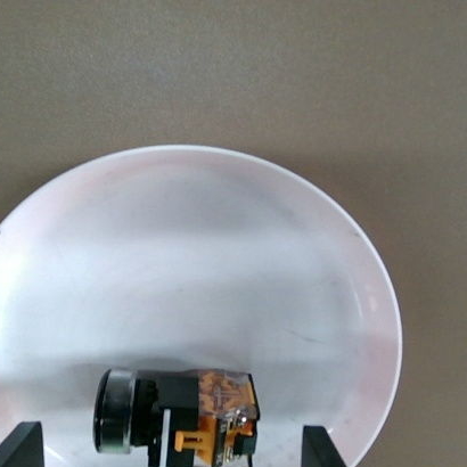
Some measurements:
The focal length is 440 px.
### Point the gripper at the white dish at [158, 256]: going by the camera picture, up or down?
up

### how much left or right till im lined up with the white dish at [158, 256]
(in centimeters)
left: 0.9cm

